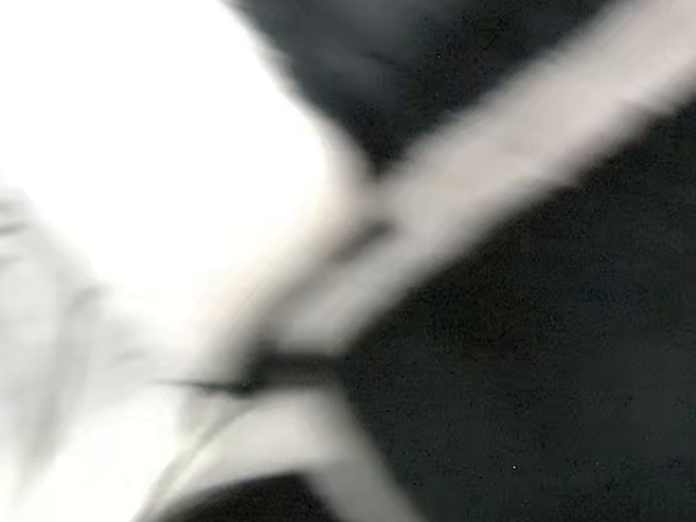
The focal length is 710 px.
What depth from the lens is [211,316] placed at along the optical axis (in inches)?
5.34

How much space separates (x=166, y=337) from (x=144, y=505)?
28 mm

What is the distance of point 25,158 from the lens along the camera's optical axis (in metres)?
0.133

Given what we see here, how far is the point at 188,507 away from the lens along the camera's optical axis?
14.2 centimetres

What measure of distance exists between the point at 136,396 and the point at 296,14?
6.7 cm

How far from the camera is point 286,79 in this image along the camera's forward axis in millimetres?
129

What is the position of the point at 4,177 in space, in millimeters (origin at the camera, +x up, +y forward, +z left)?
(13, 134, 51)

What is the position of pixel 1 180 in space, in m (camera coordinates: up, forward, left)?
(0.013, 0.134, 0.052)

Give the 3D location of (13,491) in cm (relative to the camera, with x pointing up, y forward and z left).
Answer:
(-3.5, 14.3, 5.2)

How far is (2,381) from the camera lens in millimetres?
140

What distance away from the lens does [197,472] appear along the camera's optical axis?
0.462 ft

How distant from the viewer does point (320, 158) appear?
0.131 metres

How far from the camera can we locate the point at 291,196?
0.131 meters

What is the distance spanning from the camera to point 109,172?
0.132 m
